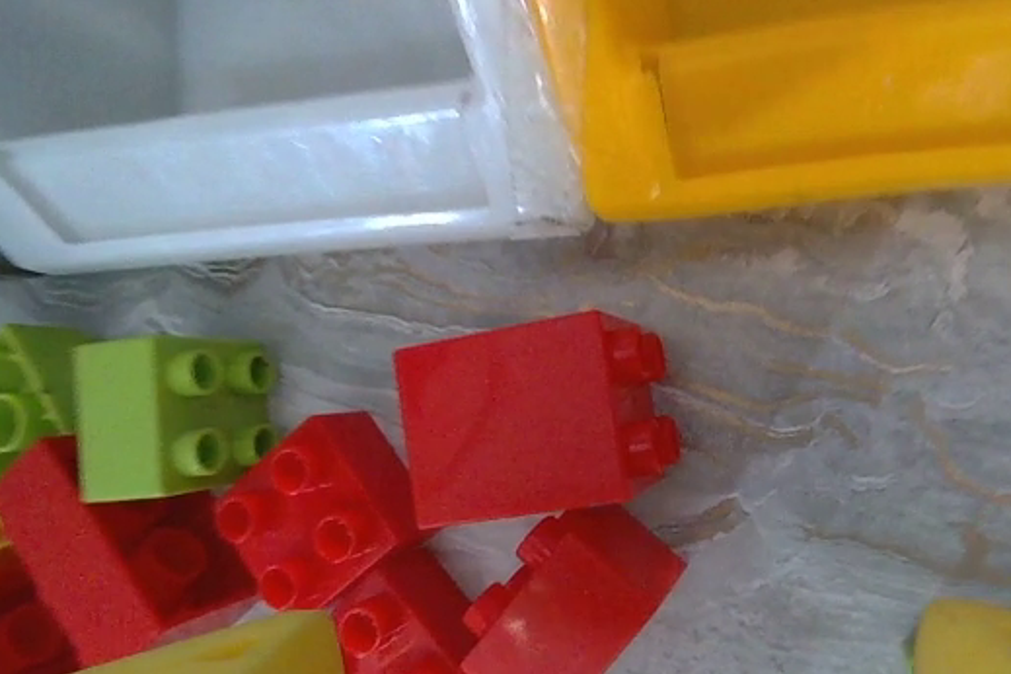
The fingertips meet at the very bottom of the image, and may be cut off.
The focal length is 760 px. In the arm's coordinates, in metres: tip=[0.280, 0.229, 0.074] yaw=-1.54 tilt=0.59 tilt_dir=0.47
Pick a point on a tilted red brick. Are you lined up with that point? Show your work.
Tilted red brick: at (569, 618)
Going straight down, the gripper lands at: (708, 557)
Offset right in the image ≈ -0.018 m
Offset up in the image ≈ -0.004 m
Image right, in the arm's axes = (cos(yaw), sin(yaw)) = (cos(-1.54), sin(-1.54)) = (0.031, -1.000)
Image up, in the arm's axes = (-sin(yaw), cos(yaw)) = (1.000, 0.031)
Move = offset right × image right + offset up × image up = -0.018 × (0.031, -1.000) + (-0.004) × (1.000, 0.031) = (-0.005, 0.018) m
Goal = tip + move = (0.280, 0.229) + (-0.005, 0.018) = (0.275, 0.247) m
Length of the move = √((-0.005)² + 0.018²) = 0.019 m
Lined up (within 0.02 m)? 0.019 < 0.02, so yes
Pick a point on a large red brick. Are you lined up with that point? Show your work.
Large red brick: at (511, 415)
Going straight down, the gripper lands at: (708, 557)
Offset right in the image ≈ -0.027 m
Offset up in the image ≈ 0.029 m
Image right, in the arm's axes = (cos(yaw), sin(yaw)) = (cos(-1.54), sin(-1.54)) = (0.031, -1.000)
Image up, in the arm's axes = (-sin(yaw), cos(yaw)) = (1.000, 0.031)
Move = offset right × image right + offset up × image up = -0.027 × (0.031, -1.000) + 0.029 × (1.000, 0.031) = (0.028, 0.028) m
Goal = tip + move = (0.280, 0.229) + (0.028, 0.028) = (0.308, 0.257) m
Length of the move = √(0.028² + 0.028²) = 0.040 m
Lined up (within 0.02 m)? 0.040 ≥ 0.02, so no
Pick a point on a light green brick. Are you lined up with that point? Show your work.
Light green brick: at (172, 402)
Going straight down, the gripper lands at: (708, 557)
Offset right in the image ≈ -0.100 m
Offset up in the image ≈ 0.033 m
Image right, in the arm's axes = (cos(yaw), sin(yaw)) = (cos(-1.54), sin(-1.54)) = (0.031, -1.000)
Image up, in the arm's axes = (-sin(yaw), cos(yaw)) = (1.000, 0.031)
Move = offset right × image right + offset up × image up = -0.100 × (0.031, -1.000) + 0.033 × (1.000, 0.031) = (0.030, 0.101) m
Goal = tip + move = (0.280, 0.229) + (0.030, 0.101) = (0.310, 0.330) m
Length of the move = √(0.030² + 0.101²) = 0.105 m
Lined up (within 0.02 m)? 0.105 ≥ 0.02, so no
